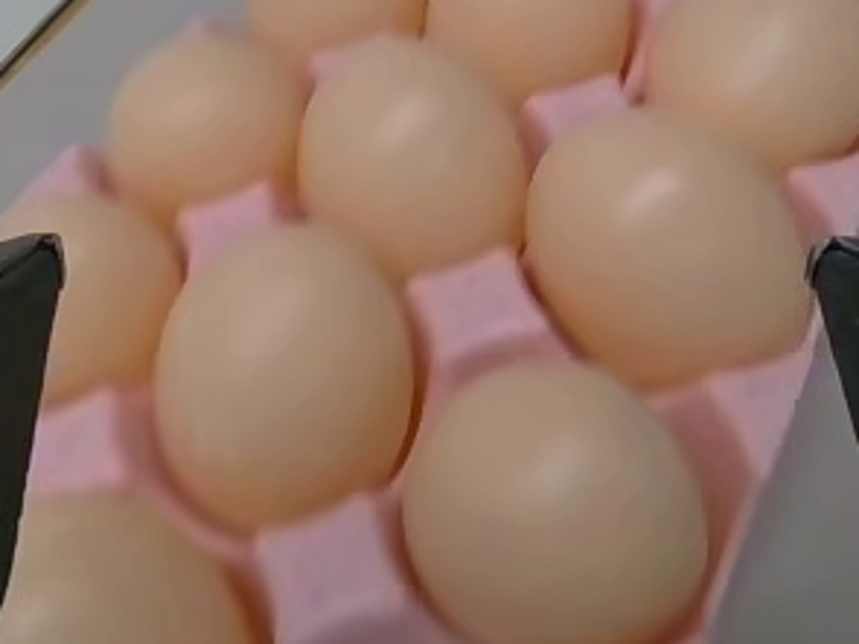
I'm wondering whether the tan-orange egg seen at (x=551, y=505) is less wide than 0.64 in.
No.
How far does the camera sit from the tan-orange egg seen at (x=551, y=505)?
5.2 in.
